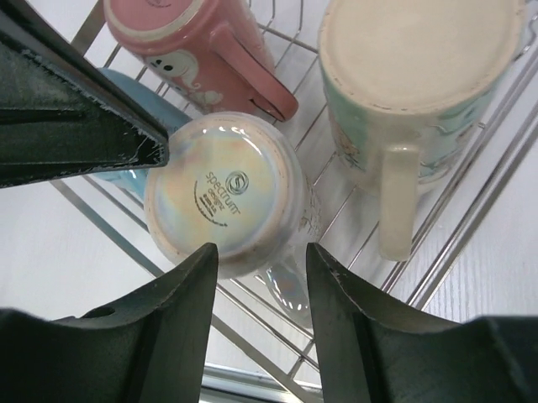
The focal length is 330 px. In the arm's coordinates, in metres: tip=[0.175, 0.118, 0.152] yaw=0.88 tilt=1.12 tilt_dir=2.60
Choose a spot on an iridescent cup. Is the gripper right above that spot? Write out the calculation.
Iridescent cup: at (223, 197)
Where the gripper would land: (264, 249)
Error right in the picture ~ -0.020 m
Error up in the picture ~ 0.026 m
Picture right, in the arm's axes = (cos(yaw), sin(yaw)) = (cos(0.88), sin(0.88)) = (0.637, 0.771)
Picture up, in the arm's axes = (-sin(yaw), cos(yaw)) = (-0.771, 0.637)
Move = error right * picture right + error up * picture up = -0.020 * (0.637, 0.771) + 0.026 * (-0.771, 0.637) = (-0.033, 0.001) m
Target = tip + move = (0.175, 0.118) + (-0.033, 0.001) = (0.142, 0.119) m
Length of the move = sqrt((-0.033)**2 + 0.001**2) = 0.033 m
Lined up (within 0.02 m)? 0.033 >= 0.02, so no
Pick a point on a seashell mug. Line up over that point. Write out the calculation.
Seashell mug: at (420, 75)
Where the gripper would land: (264, 249)
Error right in the picture ~ 0.069 m
Error up in the picture ~ 0.062 m
Picture right, in the arm's axes = (cos(yaw), sin(yaw)) = (cos(0.88), sin(0.88)) = (0.637, 0.771)
Picture up, in the arm's axes = (-sin(yaw), cos(yaw)) = (-0.771, 0.637)
Move = error right * picture right + error up * picture up = 0.069 * (0.637, 0.771) + 0.062 * (-0.771, 0.637) = (-0.004, 0.093) m
Target = tip + move = (0.175, 0.118) + (-0.004, 0.093) = (0.171, 0.211) m
Length of the move = sqrt((-0.004)**2 + 0.093**2) = 0.093 m
Already lined up (within 0.02 m)? 0.093 >= 0.02, so no
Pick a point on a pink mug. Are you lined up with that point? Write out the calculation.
Pink mug: at (189, 38)
Where the gripper would land: (264, 249)
Error right in the picture ~ -0.046 m
Error up in the picture ~ 0.124 m
Picture right, in the arm's axes = (cos(yaw), sin(yaw)) = (cos(0.88), sin(0.88)) = (0.637, 0.771)
Picture up, in the arm's axes = (-sin(yaw), cos(yaw)) = (-0.771, 0.637)
Move = error right * picture right + error up * picture up = -0.046 * (0.637, 0.771) + 0.124 * (-0.771, 0.637) = (-0.125, 0.044) m
Target = tip + move = (0.175, 0.118) + (-0.125, 0.044) = (0.050, 0.162) m
Length of the move = sqrt((-0.125)**2 + 0.044**2) = 0.133 m
Lined up (within 0.02 m)? 0.133 >= 0.02, so no
